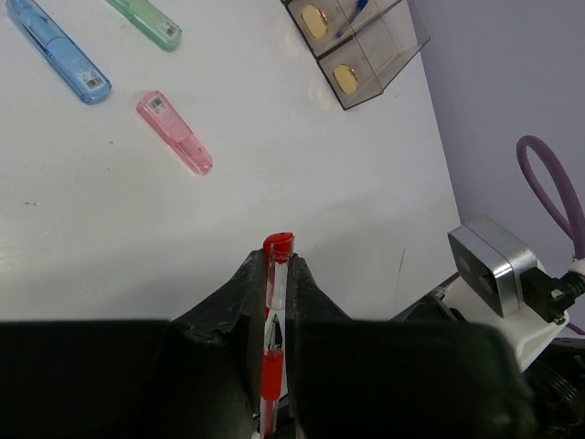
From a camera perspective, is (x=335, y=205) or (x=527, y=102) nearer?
(x=335, y=205)

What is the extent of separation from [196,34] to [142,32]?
0.06 metres

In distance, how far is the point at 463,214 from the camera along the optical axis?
73.4cm

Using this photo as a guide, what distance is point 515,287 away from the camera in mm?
174

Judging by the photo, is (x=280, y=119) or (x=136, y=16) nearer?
(x=136, y=16)

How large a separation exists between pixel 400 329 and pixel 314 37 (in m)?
0.48

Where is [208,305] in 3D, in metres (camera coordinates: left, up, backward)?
(0.021, -0.021, -0.090)

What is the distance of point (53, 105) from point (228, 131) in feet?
0.51

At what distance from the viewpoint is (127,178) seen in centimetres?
30.1

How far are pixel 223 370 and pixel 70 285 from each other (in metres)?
0.27

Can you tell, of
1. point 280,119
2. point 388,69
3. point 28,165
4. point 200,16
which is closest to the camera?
point 28,165

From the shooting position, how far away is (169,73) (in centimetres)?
33.9

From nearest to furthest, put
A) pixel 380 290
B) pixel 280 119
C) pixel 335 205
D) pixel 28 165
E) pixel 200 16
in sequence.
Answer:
pixel 28 165
pixel 200 16
pixel 280 119
pixel 335 205
pixel 380 290

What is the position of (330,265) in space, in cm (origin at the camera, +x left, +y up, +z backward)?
(-4.7, -5.3, -44.6)

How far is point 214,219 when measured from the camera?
1.149ft

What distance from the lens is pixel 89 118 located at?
0.29m

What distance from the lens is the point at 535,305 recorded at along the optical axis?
17.4 centimetres

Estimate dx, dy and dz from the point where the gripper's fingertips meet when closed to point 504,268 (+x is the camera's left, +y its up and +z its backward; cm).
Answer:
(-10.7, -0.5, -2.0)

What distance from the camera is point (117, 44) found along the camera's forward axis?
1.018 ft

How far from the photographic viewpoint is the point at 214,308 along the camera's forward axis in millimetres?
88

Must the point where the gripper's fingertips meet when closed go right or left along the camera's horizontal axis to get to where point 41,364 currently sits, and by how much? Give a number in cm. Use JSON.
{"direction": "left", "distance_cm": 1.7}

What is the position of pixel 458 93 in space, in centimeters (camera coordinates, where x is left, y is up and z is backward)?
(-32.1, 25.0, -68.9)

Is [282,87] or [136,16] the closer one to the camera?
[136,16]

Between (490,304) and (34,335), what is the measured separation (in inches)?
8.15

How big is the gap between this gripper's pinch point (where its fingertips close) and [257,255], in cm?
1.2

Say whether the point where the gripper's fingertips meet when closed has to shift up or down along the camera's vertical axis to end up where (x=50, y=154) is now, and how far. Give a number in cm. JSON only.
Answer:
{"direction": "up", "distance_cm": 6.8}

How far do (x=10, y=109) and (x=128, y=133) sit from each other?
80mm
